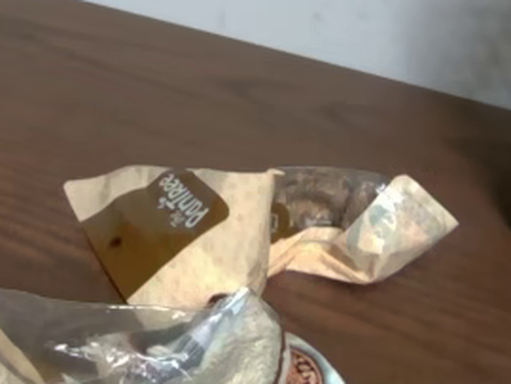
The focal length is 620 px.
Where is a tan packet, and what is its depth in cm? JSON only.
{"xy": [197, 233], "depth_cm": 29.7}
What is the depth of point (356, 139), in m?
0.50
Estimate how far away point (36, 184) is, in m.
0.37
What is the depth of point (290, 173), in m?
0.35
